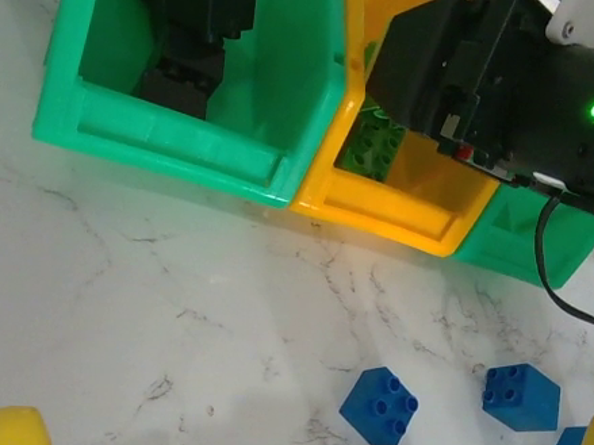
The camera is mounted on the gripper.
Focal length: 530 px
Would you mind estimating how wide the blue brick seen at (379, 407) is, in millimeters?
37
Using depth, how far is the orange bin seen at (412, 207) from the blue brick seen at (379, 407), in millimeters?
114
depth of the orange bin
Answer in millimeters.
304
